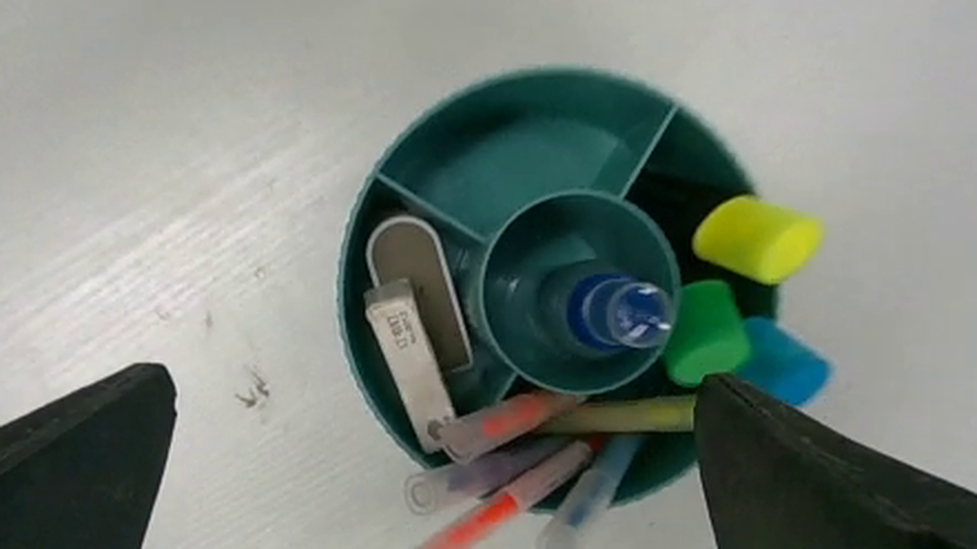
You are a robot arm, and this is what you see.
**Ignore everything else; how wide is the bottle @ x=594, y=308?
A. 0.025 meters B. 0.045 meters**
A.

